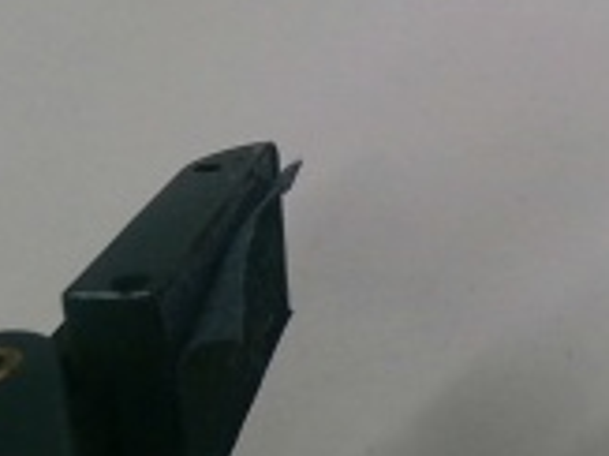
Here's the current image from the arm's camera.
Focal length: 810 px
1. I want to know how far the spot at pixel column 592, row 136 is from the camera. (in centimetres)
15.3 centimetres
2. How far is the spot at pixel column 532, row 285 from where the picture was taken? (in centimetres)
14.1 centimetres
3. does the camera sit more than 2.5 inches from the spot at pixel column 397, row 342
Yes
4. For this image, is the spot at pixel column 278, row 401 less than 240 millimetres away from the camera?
Yes
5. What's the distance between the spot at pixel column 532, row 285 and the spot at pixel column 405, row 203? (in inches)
1.1 inches
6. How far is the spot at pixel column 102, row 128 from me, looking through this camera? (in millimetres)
170 millimetres
